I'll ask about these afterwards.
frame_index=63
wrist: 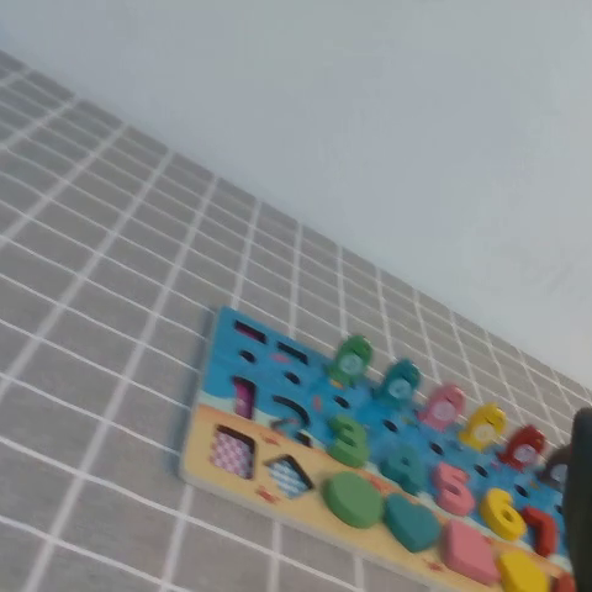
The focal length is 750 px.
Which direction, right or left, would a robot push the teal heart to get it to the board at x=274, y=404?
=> left
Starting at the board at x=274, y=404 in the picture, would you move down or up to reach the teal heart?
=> down
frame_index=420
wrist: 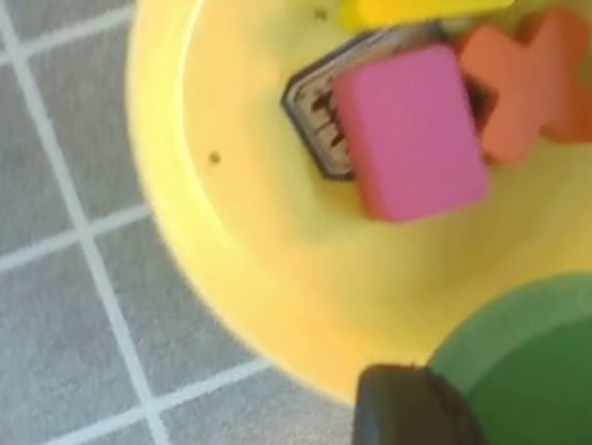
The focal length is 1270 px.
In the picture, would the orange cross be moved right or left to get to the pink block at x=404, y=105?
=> left
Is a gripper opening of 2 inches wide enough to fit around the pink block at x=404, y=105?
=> Yes
